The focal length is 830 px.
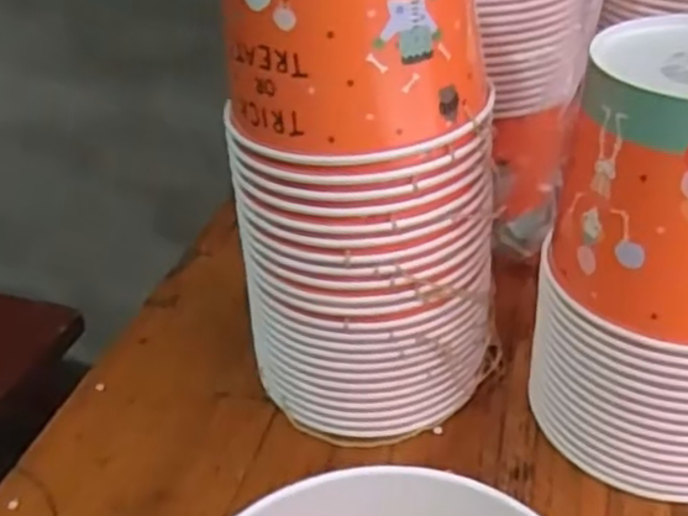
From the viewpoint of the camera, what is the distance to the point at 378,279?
479 mm

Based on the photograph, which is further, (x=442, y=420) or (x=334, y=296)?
(x=442, y=420)

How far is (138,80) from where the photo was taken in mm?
1057

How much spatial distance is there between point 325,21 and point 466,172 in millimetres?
119

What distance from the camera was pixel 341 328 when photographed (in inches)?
19.86

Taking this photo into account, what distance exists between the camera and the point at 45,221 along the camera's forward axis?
115.1cm

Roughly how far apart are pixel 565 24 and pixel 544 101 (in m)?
0.06

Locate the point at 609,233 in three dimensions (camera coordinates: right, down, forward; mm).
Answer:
(140, -13, 436)

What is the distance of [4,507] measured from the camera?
20.54 inches

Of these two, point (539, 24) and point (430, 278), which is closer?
point (430, 278)

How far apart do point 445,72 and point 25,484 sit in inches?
14.24

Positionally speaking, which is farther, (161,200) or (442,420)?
(161,200)

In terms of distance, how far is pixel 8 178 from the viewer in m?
1.14

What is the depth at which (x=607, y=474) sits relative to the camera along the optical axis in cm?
51.1

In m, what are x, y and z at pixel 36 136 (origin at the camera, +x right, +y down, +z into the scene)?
(-0.408, -0.162, 1.115)

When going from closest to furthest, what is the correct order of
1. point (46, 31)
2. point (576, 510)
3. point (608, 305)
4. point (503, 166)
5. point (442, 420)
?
point (608, 305) < point (576, 510) < point (442, 420) < point (503, 166) < point (46, 31)

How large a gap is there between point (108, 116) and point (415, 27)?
75.5cm

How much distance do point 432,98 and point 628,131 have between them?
10.1 cm

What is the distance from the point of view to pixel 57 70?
107.0cm

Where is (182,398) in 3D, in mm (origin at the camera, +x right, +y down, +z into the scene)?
(-113, 98, 594)

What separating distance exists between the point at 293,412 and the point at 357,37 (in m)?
0.27

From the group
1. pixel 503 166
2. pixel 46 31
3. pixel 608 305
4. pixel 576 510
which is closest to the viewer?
pixel 608 305

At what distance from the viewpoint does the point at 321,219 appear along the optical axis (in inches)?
18.41
